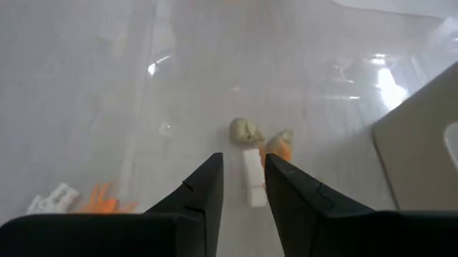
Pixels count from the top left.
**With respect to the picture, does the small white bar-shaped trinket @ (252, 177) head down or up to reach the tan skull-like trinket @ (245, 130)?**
up

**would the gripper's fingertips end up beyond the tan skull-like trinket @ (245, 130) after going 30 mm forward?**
no

